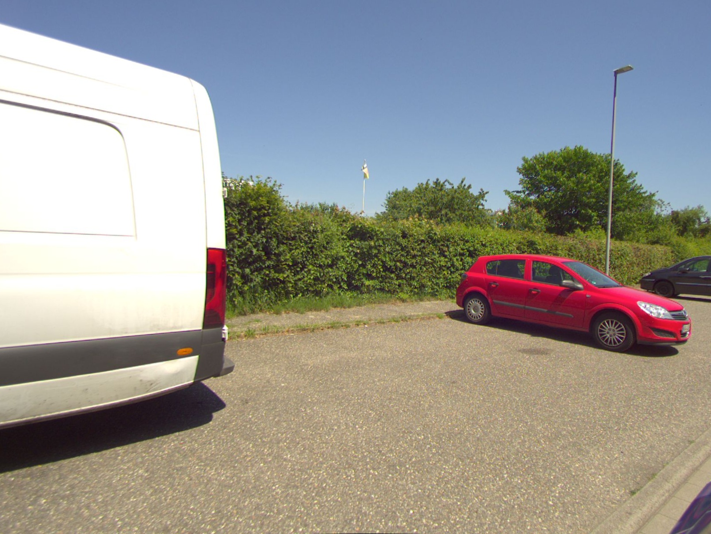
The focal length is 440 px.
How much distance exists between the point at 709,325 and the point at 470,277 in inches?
240

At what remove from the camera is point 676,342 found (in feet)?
21.7

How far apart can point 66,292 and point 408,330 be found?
5863 millimetres

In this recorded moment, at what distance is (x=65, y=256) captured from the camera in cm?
273

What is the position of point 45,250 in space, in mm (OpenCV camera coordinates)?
(-1823, -95, 2658)

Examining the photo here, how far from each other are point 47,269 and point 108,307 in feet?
1.28

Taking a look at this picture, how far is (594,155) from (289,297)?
3160cm

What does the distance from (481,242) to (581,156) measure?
2472 centimetres

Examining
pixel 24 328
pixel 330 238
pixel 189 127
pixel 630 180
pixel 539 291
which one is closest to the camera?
pixel 24 328

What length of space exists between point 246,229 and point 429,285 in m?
5.32

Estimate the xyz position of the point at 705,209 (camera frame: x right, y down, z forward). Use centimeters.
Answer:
(3027, -477, 3709)

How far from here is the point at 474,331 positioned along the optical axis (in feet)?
26.4

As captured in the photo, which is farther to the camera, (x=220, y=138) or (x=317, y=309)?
(x=317, y=309)

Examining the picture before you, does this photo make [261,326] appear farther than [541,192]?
No

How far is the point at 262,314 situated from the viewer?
818 centimetres

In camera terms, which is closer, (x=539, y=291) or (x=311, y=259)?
(x=539, y=291)

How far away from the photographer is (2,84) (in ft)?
8.46

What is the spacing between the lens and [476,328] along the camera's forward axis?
836 cm

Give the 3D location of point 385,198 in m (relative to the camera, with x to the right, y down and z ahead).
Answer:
(3.23, -7.09, 47.18)

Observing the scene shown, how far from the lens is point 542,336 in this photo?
25.6 ft

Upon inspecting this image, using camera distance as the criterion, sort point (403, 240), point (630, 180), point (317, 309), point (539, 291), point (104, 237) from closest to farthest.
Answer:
point (104, 237), point (539, 291), point (317, 309), point (403, 240), point (630, 180)

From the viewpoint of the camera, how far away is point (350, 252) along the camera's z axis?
34.4 feet

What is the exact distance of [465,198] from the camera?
27866mm
